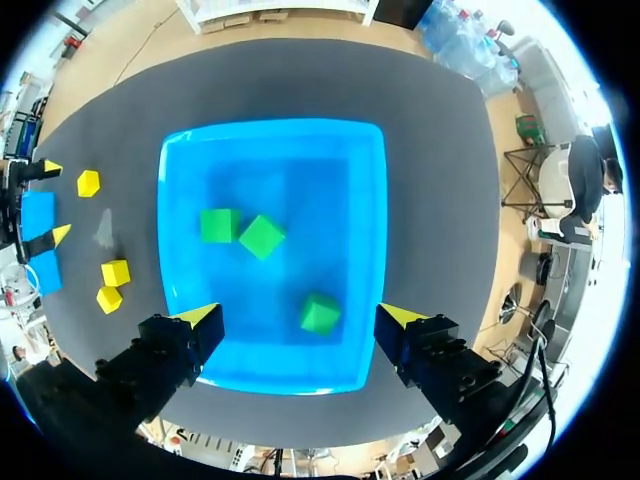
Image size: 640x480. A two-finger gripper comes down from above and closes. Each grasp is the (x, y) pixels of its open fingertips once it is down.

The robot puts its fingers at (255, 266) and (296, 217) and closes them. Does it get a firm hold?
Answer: Yes

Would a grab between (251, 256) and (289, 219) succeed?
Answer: Yes

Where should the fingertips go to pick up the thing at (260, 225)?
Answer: [[249, 264], [287, 206]]

